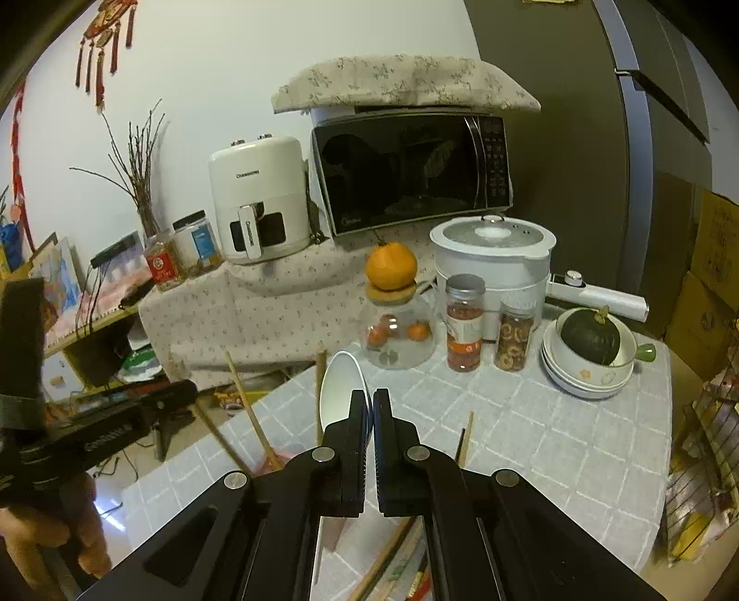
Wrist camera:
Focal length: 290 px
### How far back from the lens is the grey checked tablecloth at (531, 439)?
308mm.

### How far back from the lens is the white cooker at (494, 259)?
385mm.

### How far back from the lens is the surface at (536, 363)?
417mm.

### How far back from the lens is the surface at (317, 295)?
679mm.

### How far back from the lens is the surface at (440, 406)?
390mm.

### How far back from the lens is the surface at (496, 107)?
450mm.

